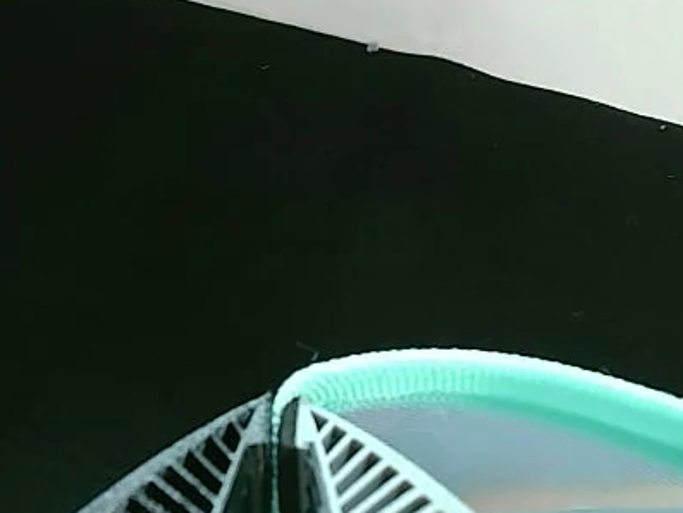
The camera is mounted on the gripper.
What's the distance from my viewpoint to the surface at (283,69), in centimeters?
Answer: about 50.8 centimeters
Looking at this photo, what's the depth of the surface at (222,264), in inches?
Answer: about 17.0 inches
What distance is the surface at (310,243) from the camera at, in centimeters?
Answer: about 44.5 centimeters
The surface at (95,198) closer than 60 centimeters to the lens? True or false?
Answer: true
